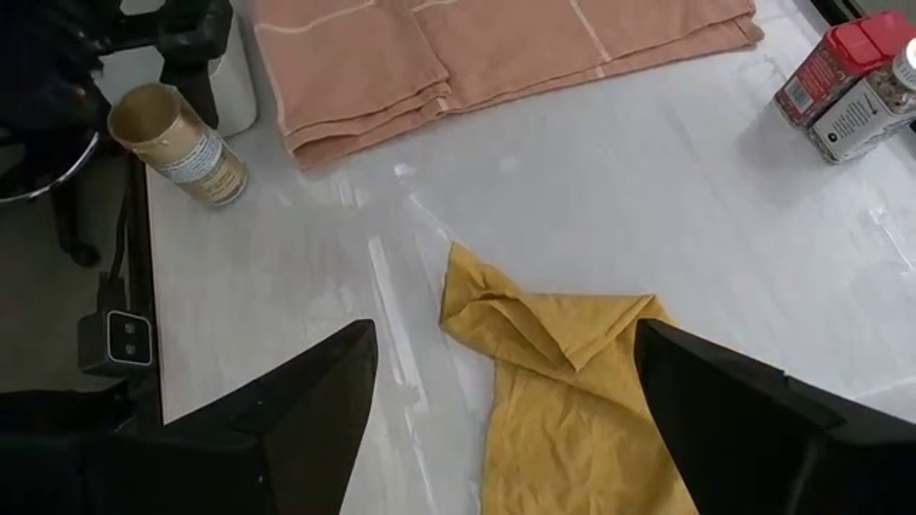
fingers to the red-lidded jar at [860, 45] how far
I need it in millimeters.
approx 448 millimeters
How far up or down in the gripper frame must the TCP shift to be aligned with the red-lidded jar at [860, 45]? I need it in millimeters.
Move 87 millimeters up.
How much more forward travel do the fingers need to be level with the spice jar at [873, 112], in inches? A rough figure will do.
Something like 12 inches.
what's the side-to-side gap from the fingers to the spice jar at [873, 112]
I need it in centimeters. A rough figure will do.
Around 32 centimeters to the right.
